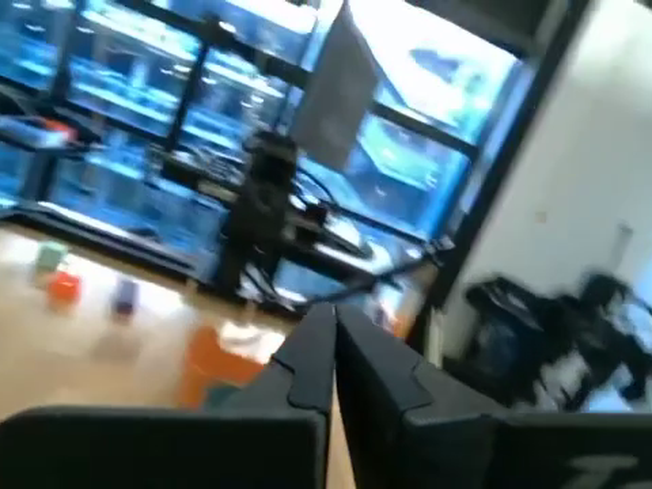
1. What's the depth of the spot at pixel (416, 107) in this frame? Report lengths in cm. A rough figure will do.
379 centimetres
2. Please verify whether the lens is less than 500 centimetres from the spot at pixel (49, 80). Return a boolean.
true
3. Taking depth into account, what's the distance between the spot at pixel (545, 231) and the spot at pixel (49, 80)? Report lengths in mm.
3889 millimetres
